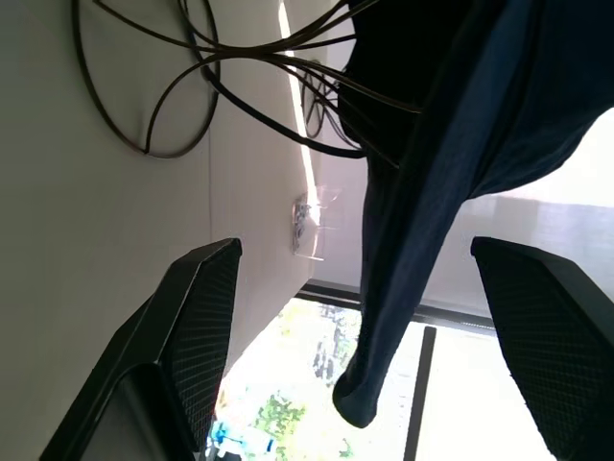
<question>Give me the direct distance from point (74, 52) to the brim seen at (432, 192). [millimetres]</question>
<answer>229 millimeters.</answer>
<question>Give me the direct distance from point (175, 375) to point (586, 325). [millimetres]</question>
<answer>68 millimeters.</answer>
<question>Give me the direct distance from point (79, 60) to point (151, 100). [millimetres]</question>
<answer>62 millimeters.</answer>
